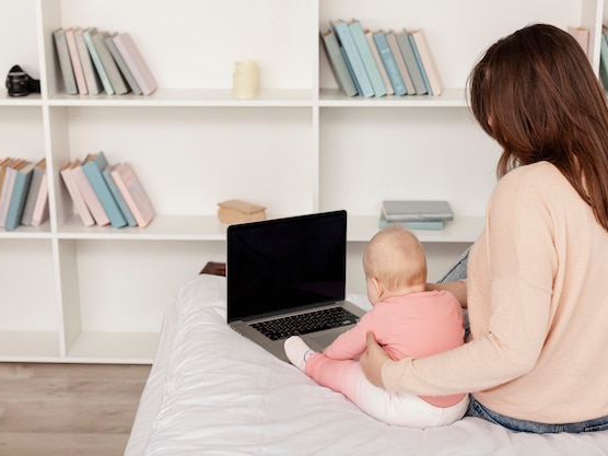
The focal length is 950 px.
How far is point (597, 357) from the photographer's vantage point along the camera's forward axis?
163cm

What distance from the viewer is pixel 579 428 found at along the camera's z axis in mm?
1678

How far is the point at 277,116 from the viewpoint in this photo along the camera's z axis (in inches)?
127

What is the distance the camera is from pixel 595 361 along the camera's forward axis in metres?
1.63

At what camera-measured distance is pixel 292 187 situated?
10.8ft

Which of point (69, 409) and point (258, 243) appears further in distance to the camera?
point (69, 409)

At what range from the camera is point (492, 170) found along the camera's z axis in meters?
3.24

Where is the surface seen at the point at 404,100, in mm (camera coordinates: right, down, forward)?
(312, -399, 2945)

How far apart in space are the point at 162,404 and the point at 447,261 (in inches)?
66.9

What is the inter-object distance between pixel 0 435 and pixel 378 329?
149 cm

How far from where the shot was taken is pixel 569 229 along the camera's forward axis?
59.4 inches

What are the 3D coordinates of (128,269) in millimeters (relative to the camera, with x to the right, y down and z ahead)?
(-631, 149, 3413)

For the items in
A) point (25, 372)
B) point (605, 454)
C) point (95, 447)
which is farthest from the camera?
point (25, 372)

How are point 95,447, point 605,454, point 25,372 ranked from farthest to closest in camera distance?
point 25,372 > point 95,447 > point 605,454

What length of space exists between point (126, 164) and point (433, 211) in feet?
3.45

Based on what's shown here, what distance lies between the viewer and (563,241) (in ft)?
4.93

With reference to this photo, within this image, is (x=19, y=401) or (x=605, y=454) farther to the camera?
(x=19, y=401)

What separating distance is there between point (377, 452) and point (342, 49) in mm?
1669

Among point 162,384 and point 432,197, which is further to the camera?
point 432,197

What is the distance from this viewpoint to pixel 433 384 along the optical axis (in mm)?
1568

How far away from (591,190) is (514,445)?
461 millimetres

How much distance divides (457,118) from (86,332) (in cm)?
153

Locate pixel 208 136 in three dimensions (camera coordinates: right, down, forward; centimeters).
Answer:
(-33, -32, 326)
